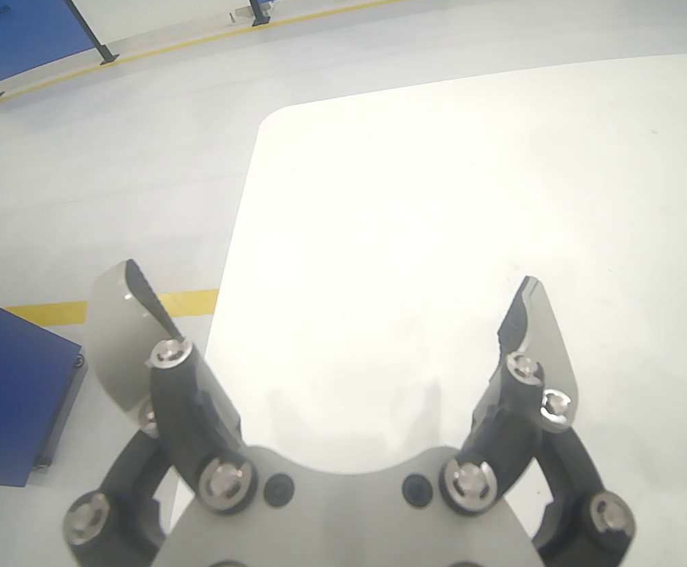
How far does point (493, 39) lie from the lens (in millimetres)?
1783

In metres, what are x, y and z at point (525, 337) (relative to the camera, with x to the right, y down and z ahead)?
(0.050, 0.015, 0.089)

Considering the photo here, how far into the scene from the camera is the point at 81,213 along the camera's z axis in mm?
1728

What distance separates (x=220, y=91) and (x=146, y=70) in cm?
101.2

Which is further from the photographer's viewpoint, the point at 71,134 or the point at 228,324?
the point at 71,134

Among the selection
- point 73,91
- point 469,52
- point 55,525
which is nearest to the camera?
point 55,525

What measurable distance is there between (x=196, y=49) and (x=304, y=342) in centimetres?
319.8

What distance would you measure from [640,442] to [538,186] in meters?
0.26

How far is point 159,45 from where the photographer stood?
2.77 meters

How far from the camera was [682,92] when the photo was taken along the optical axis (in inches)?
15.14

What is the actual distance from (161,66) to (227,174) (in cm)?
171.3

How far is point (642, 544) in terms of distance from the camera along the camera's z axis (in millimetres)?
187

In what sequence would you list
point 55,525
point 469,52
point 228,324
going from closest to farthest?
point 228,324
point 55,525
point 469,52

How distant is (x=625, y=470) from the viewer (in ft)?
0.68

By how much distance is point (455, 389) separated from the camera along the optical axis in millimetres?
258

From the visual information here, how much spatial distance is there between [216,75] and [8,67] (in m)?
2.60

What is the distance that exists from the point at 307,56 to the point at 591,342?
245.4 centimetres

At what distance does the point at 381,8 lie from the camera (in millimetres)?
2270

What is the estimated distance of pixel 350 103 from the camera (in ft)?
1.62

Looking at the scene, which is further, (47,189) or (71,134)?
(71,134)

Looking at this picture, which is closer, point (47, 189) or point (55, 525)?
point (55, 525)

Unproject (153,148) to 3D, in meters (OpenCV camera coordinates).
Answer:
(-1.132, -0.803, 1.896)

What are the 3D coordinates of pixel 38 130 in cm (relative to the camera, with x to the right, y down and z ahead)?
(-237.2, -117.7, 238.1)
